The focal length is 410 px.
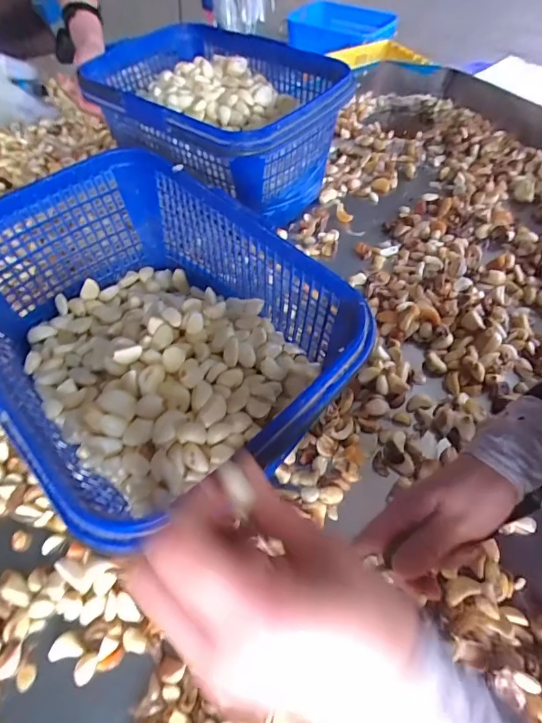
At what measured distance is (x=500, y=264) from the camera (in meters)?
0.553

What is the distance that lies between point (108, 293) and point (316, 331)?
25.7 centimetres

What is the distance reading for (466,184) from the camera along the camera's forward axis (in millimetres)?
644

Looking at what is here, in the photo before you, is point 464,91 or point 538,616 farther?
point 464,91

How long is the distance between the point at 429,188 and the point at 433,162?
9.3 cm

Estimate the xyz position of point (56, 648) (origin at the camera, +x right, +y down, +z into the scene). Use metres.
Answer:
(-0.172, 0.229, 0.328)

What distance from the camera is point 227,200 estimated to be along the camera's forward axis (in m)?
0.348

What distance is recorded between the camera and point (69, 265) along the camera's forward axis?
0.432 meters

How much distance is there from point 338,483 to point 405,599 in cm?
24.0

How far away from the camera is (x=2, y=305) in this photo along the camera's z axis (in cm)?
39.5

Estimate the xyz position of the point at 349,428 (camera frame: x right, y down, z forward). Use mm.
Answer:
(81, 68, 420)

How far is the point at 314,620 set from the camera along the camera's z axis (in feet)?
0.443

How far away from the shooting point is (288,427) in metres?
0.247

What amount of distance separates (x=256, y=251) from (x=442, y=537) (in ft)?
0.860

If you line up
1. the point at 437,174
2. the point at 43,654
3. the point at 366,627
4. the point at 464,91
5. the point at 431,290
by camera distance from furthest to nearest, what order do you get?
the point at 464,91 → the point at 437,174 → the point at 431,290 → the point at 43,654 → the point at 366,627

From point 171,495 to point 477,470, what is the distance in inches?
8.68

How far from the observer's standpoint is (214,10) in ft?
6.241

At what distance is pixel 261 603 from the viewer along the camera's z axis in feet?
0.436

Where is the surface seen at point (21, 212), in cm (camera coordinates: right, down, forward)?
(-22.9, -13.6, 37.7)

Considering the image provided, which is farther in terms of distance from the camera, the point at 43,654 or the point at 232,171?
the point at 232,171

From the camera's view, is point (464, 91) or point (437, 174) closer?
point (437, 174)

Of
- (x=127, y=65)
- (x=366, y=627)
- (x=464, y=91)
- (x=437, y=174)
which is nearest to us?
(x=366, y=627)

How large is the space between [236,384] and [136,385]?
8.1cm
